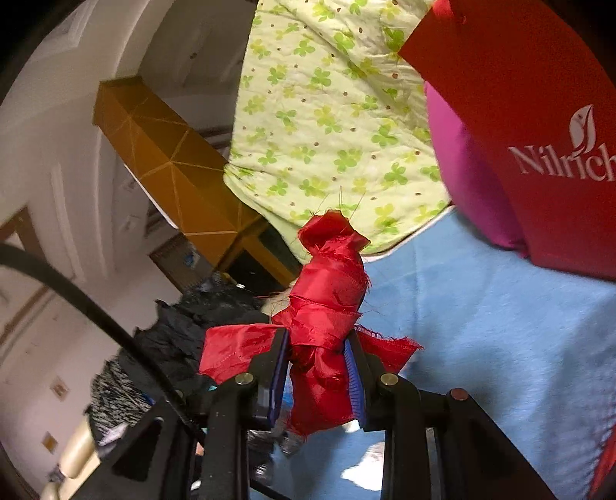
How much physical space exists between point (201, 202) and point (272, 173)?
404 mm

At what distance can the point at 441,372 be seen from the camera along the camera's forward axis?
25.8cm

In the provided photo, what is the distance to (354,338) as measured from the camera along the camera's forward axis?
0.11 meters

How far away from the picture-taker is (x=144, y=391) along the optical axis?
0.63 m

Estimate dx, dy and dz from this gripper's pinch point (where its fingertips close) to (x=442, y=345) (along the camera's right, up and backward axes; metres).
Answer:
(0.187, -0.070, -0.162)

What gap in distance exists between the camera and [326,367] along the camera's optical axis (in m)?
0.10

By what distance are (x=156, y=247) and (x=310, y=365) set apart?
4996mm

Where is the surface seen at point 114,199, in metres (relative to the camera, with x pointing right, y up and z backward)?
(-2.583, 0.943, -2.202)

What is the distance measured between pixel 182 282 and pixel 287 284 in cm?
374.0

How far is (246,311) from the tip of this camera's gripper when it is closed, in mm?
928

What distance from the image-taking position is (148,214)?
3287 mm

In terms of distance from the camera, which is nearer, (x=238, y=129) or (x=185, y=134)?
(x=238, y=129)

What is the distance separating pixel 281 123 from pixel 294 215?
451 millimetres

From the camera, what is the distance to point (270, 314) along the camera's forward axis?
3.446 feet

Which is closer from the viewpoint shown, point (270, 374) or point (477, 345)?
point (270, 374)

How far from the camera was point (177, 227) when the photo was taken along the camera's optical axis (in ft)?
4.26

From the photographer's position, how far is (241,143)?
3.555 ft

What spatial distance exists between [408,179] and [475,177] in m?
0.53

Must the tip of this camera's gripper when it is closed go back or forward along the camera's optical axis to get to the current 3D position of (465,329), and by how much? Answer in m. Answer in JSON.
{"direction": "forward", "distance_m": 0.147}

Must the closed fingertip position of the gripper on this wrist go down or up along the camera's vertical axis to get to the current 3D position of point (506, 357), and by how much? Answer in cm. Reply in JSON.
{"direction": "down", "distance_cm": 6.4}

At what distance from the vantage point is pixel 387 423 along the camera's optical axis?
0.209 ft

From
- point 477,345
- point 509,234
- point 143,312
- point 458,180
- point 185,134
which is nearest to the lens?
point 477,345

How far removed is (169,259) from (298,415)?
490.3 cm

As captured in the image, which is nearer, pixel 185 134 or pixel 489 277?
pixel 489 277

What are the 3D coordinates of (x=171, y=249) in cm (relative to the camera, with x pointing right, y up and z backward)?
(-283.6, 45.5, -418.8)

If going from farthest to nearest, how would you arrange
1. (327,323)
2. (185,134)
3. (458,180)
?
(185,134) > (458,180) > (327,323)

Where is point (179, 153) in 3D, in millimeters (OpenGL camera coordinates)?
(-760, 679, -1086)
